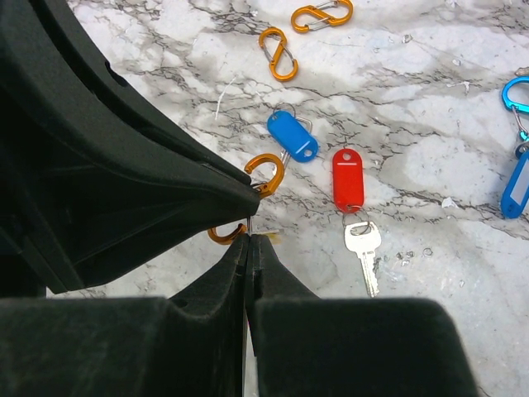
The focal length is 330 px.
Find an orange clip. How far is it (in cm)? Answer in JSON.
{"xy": [273, 31], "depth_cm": 27.5}
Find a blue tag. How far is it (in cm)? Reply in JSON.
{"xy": [285, 128], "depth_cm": 25.3}
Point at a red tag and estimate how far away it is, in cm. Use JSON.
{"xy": [348, 171], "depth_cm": 23.9}
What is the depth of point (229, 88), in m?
0.277
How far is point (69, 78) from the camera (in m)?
0.067
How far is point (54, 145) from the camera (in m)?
0.076
